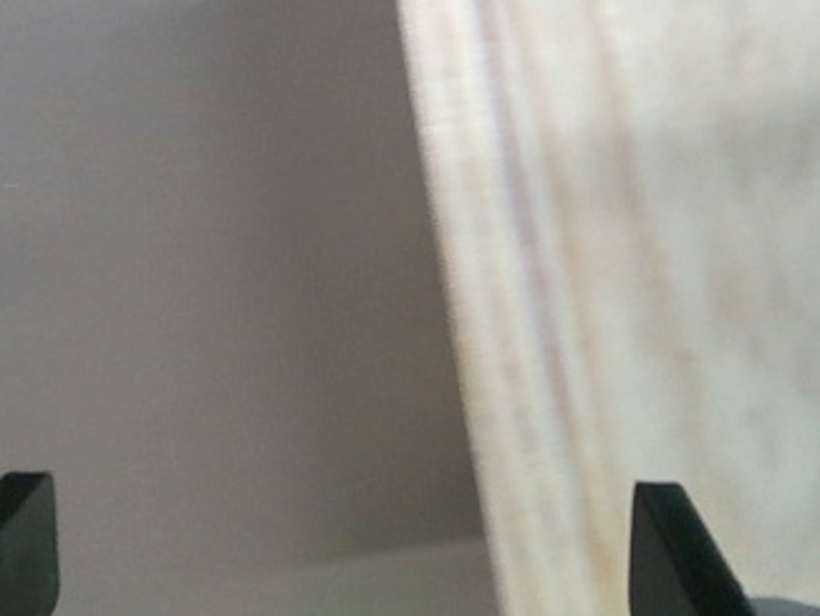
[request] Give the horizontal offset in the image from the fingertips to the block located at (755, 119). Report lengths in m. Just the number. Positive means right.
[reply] 0.142
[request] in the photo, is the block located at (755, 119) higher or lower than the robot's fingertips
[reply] higher
